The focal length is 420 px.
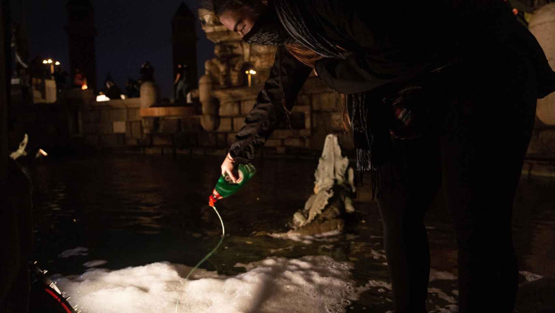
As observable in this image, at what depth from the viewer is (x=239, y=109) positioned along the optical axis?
1586cm

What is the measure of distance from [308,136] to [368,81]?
12.7 m

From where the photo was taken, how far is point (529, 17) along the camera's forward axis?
898cm

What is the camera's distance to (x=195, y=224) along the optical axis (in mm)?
4367

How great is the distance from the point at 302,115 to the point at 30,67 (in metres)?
16.8

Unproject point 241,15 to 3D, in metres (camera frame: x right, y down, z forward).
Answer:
(-0.11, -0.42, 1.27)

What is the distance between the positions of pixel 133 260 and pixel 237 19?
2358mm

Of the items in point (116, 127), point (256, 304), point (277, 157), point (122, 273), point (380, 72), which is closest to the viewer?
point (380, 72)

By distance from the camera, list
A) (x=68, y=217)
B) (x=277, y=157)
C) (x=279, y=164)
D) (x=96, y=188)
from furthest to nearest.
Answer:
(x=277, y=157), (x=279, y=164), (x=96, y=188), (x=68, y=217)

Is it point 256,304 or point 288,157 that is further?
point 288,157

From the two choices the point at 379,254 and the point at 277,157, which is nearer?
the point at 379,254

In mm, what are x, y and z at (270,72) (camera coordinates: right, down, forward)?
(-29, -362, 1826)

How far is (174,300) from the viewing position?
7.53 feet

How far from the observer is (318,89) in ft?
44.1

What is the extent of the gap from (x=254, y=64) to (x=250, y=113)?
1482 centimetres

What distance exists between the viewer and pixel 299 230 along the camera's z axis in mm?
3848

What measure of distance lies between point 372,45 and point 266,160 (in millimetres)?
10717

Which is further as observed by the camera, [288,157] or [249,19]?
[288,157]

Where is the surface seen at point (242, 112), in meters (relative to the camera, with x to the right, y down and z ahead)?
(-1.30, -1.64, 15.75)

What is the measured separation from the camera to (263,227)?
4207 mm

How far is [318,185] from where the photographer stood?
181 inches

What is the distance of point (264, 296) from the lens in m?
2.33

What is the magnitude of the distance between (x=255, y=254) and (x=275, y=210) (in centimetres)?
181
